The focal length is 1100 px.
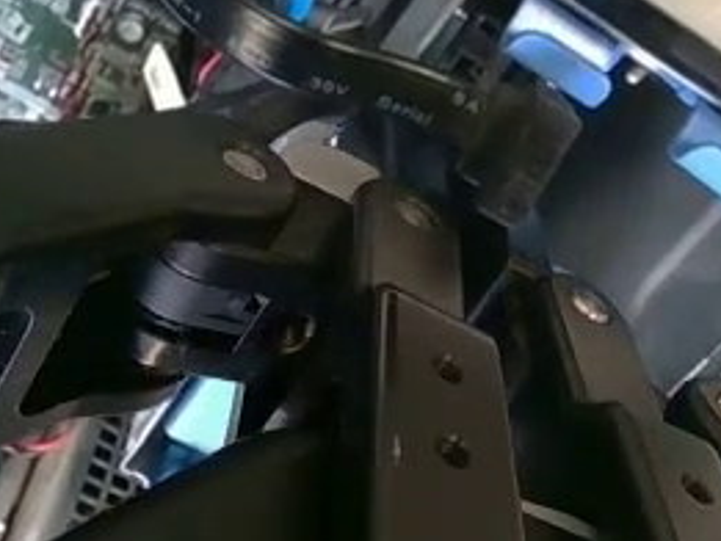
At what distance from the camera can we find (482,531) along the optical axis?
0.08m

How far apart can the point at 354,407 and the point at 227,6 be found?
4.8cm

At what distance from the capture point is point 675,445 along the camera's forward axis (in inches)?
4.03

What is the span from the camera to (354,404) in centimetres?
9.3

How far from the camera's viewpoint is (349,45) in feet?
0.38

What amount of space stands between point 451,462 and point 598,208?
0.508ft

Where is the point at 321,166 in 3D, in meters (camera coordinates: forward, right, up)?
(0.132, -0.005, 0.013)

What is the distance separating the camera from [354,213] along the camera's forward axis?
0.13 meters

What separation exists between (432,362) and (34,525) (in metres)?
0.20

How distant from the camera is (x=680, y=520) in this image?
0.09 meters

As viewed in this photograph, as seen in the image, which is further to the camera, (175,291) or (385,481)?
(175,291)

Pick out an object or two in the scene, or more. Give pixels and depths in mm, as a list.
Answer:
- black plug [526, 128]: 117 mm

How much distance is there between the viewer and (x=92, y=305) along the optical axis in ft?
0.36

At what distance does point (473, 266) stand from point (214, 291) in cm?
3.6

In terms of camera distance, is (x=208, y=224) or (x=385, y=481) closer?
(x=385, y=481)

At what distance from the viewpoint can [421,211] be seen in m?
0.13

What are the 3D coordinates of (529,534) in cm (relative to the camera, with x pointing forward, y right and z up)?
(9.4, 1.4, -2.2)
